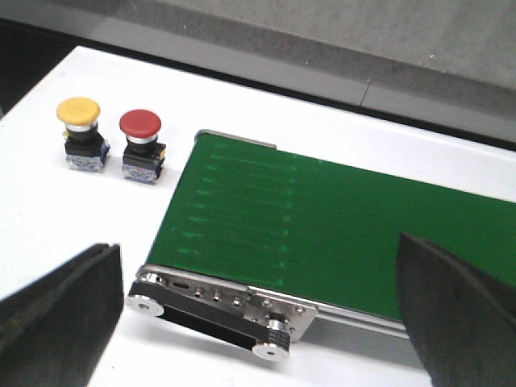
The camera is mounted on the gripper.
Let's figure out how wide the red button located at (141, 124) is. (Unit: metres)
0.037 m
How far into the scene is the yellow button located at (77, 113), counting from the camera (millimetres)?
376 mm
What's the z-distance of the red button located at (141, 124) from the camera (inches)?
14.9 in
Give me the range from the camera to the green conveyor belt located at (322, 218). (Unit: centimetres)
33.8 cm
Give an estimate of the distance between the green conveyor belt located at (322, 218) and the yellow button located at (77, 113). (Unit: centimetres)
24.8 cm
